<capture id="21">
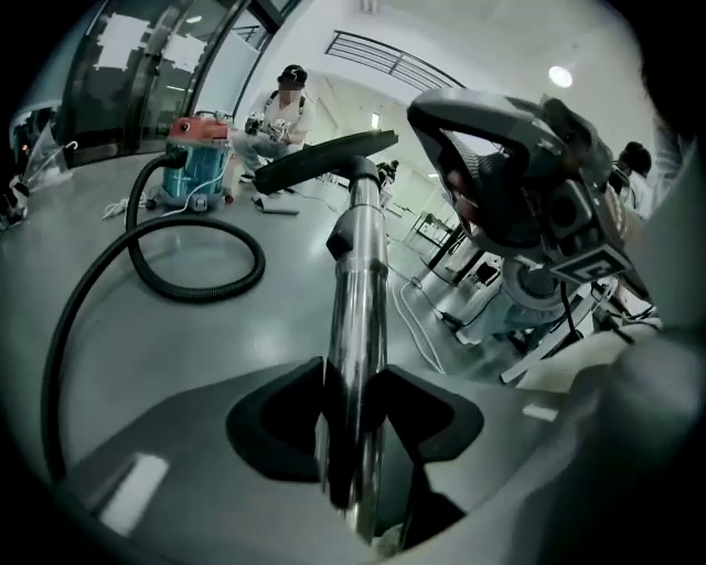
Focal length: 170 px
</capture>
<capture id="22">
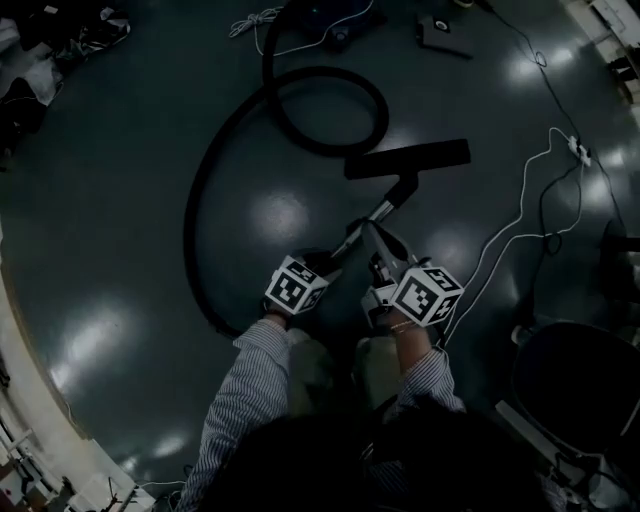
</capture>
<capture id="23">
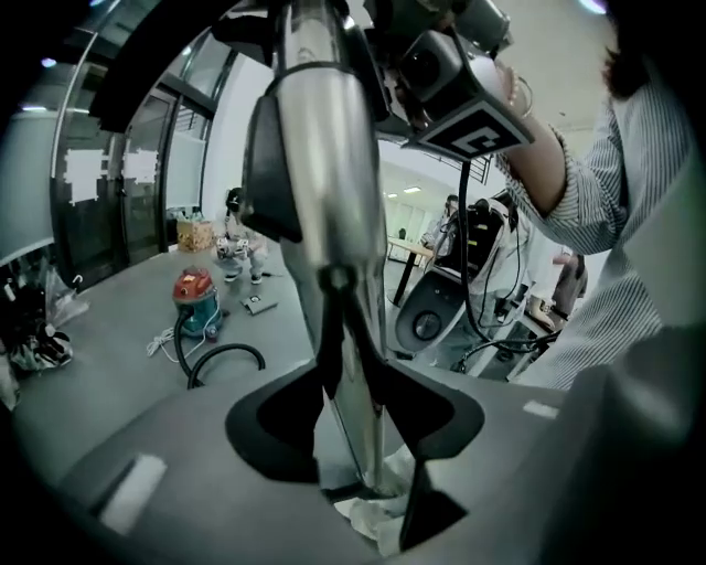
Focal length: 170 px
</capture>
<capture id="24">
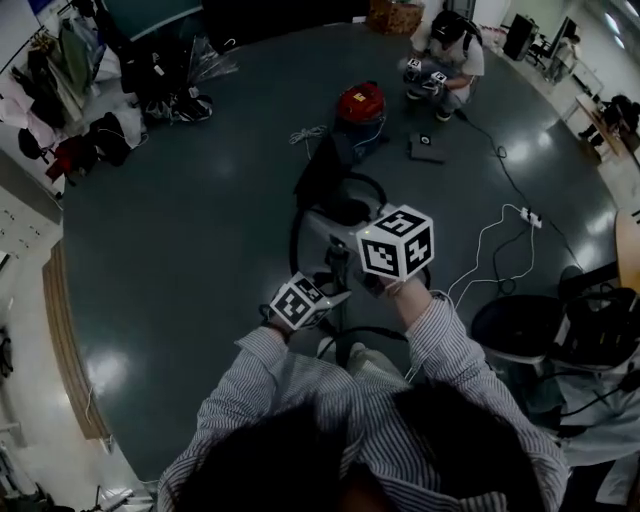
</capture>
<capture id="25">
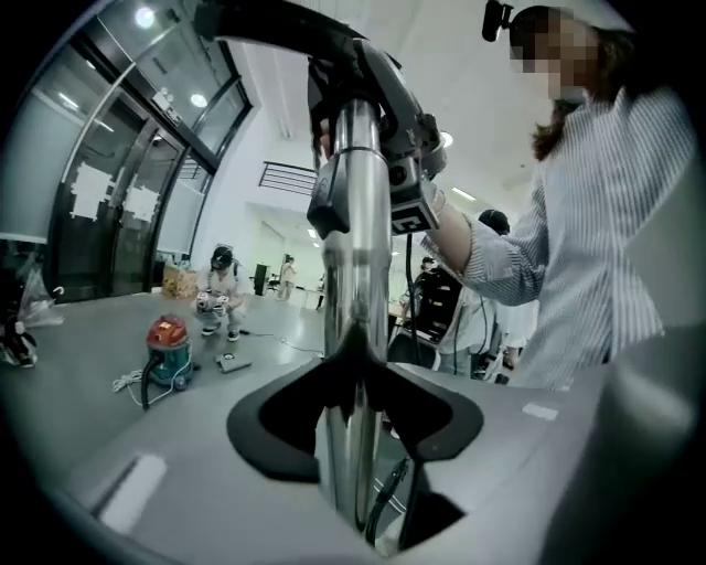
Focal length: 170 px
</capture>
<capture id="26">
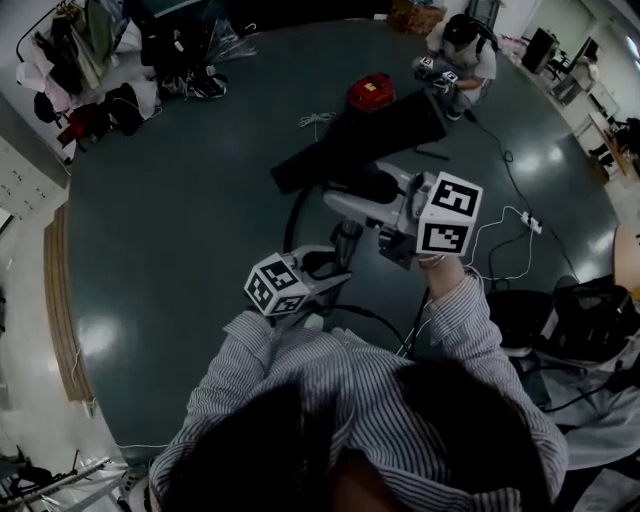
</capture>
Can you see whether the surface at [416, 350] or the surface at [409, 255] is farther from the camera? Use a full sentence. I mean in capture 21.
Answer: Between the surface at [416, 350] and the surface at [409, 255], the object deeper in the scene is the surface at [409, 255].
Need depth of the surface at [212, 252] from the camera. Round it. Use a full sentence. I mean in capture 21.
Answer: From where the picture was taken, the surface at [212, 252] is about 49 centimeters away.
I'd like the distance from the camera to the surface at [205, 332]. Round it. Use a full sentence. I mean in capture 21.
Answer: In camera coordinates, the surface at [205, 332] has a depth of 31 centimeters.
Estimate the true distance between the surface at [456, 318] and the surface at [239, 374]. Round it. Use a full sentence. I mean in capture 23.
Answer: The actual distance between the surface at [456, 318] and the surface at [239, 374] is close to 120 centimeters.
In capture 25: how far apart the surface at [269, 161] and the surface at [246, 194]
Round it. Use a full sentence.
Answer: Taking depth into account, the surface at [269, 161] and the surface at [246, 194] are 121 centimeters apart.
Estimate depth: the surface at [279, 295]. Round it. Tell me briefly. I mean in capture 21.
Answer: The surface at [279, 295] sits 52 centimeters from the camera.
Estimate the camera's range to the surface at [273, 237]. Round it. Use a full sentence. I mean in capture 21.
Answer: Measured from the camera, the surface at [273, 237] is 75 centimeters away.
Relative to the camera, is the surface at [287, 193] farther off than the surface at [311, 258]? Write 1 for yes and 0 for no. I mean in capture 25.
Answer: 0
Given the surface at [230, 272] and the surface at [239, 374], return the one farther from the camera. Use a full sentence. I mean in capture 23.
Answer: Of the surface at [230, 272] and the surface at [239, 374], the one with the larger depth is the surface at [230, 272].
